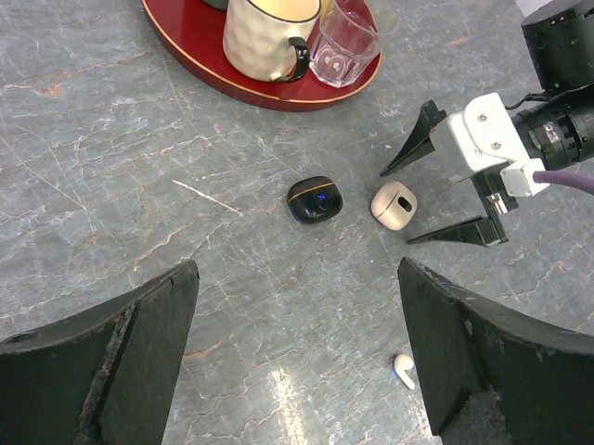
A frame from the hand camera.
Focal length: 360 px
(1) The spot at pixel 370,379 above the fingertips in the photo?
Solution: No.
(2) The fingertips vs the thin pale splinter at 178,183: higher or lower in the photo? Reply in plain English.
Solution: The fingertips are lower in the photo.
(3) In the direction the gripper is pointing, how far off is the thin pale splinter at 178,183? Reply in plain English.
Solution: The approach-axis offset between the TCP and the thin pale splinter at 178,183 is 15.8 centimeters.
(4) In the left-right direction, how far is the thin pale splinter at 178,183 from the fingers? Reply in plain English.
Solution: The TCP must translate sideways to align with the thin pale splinter at 178,183, by 11.0 centimeters left.
